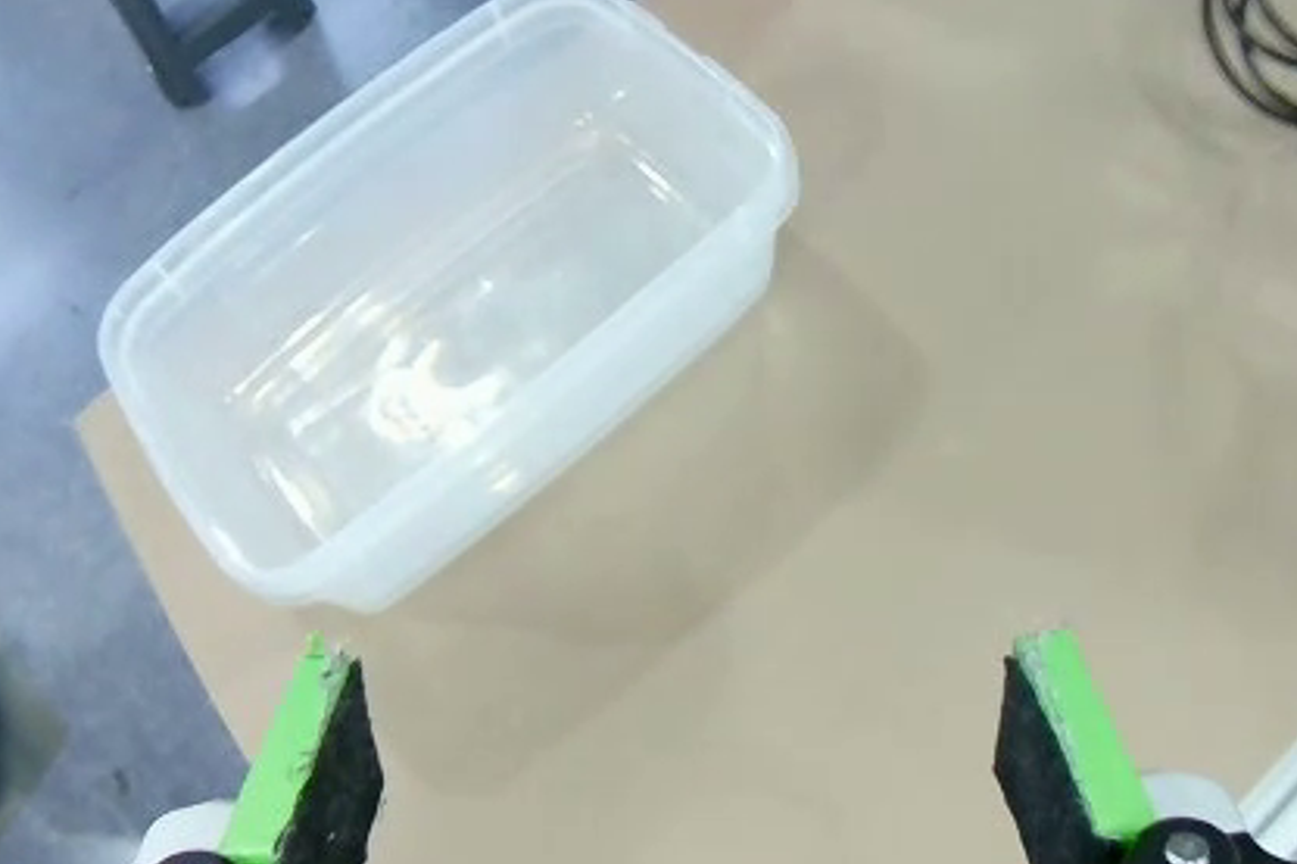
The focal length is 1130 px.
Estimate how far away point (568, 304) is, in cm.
62.5
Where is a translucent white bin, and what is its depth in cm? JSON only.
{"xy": [453, 285], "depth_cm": 63.8}
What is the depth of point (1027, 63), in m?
0.667
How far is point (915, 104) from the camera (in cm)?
66.4
